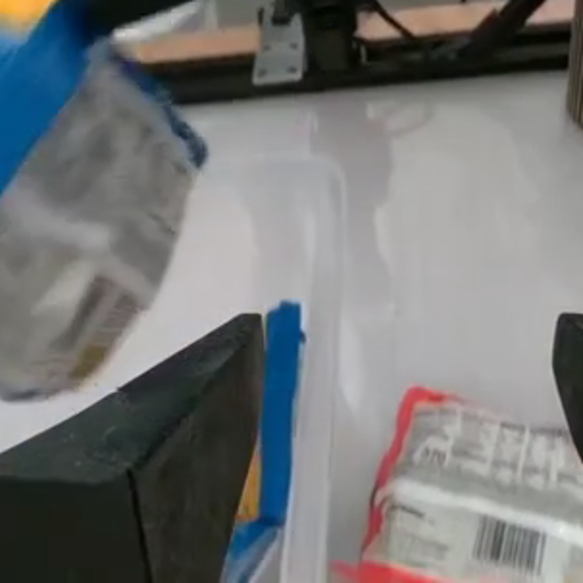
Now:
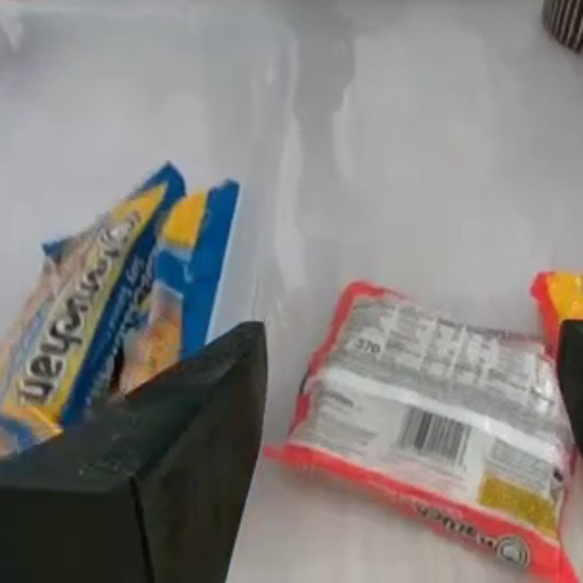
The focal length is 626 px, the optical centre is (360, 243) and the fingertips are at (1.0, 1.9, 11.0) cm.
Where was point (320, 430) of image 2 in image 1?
[394, 545]
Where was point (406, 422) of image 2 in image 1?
[480, 532]
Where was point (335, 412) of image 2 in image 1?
[408, 526]
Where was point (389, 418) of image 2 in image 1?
[462, 529]
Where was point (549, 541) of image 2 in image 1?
out of view
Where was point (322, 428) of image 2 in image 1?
[396, 543]
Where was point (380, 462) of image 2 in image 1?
[457, 576]
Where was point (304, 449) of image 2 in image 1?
[381, 566]
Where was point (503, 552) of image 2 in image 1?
out of view
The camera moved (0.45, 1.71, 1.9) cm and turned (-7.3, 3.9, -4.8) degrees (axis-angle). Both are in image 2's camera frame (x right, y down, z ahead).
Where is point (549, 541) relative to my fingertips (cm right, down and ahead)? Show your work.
Match in image 1: out of view, so can't triangulate
Estimated depth: about 25.8 cm
Right of the camera = (x - centre x) * depth / focal length = (549 - 360) * 25.8 / 626 = 7.8 cm
Down from the camera = (y - centre y) * depth / focal length = (541 - 243) * 25.8 / 626 = 12.3 cm
From the fingertips = (right, down, depth) - fingertips = (7.8, 12.3, 25.8) - (1.0, 1.9, 11.0) = (6.8, 10.4, 14.8) cm
Would the fingertips close on that exact spot? no
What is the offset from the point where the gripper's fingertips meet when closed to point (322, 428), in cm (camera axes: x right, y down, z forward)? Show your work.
Match in image 1: (396, 543)
Lens distortion: small, but the shift is too small to rely on once the turn is undone
Estimated depth: about 28.0 cm
Right of the camera = (x - centre x) * depth / focal length = (322 - 360) * 28.0 / 626 = -1.7 cm
Down from the camera = (y - centre y) * depth / focal length = (428 - 243) * 28.0 / 626 = 8.3 cm
From the fingertips = (right, down, depth) - fingertips = (-1.7, 8.3, 28.0) - (1.0, 1.9, 11.0) = (-2.7, 6.4, 17.0) cm
Would the fingertips close on that exact spot? no
